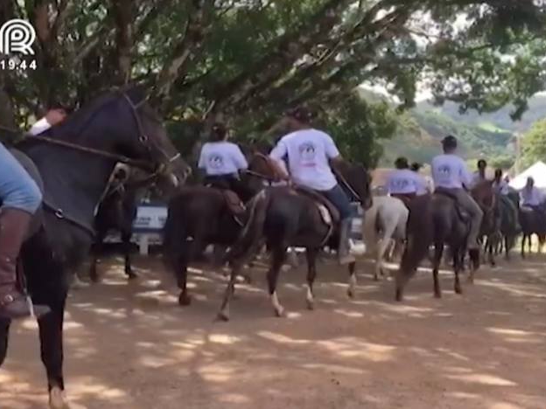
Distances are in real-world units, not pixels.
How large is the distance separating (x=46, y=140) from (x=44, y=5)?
933 centimetres

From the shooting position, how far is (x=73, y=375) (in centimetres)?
876

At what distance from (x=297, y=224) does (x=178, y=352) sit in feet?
9.88

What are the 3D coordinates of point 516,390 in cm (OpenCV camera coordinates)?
(197, 150, 841)

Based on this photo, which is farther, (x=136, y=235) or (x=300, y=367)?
(x=136, y=235)

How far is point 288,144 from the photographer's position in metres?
12.8

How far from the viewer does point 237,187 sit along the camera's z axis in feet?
45.5

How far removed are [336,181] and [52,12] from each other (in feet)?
18.9

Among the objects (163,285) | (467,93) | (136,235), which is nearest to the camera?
(163,285)

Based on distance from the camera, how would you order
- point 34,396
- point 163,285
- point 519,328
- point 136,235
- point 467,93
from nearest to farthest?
point 34,396
point 519,328
point 163,285
point 136,235
point 467,93

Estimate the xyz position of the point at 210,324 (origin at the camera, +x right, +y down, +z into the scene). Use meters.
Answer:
(-0.71, 1.37, 11.83)

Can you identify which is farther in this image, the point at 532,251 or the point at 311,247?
the point at 532,251

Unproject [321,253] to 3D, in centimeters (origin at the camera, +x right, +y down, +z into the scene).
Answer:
(92, 94, 1970)

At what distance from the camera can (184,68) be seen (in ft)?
62.2

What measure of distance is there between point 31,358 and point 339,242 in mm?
5189

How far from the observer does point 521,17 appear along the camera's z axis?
1584cm

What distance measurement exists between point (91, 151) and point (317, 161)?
5552 mm

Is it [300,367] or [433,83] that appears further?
[433,83]

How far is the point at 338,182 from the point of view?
1506 cm

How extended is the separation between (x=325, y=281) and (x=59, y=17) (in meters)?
5.98

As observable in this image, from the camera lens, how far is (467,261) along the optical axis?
21.0 meters

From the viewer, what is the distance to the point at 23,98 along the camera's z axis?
16.7 metres

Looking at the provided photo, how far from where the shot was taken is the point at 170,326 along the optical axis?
11.7 meters
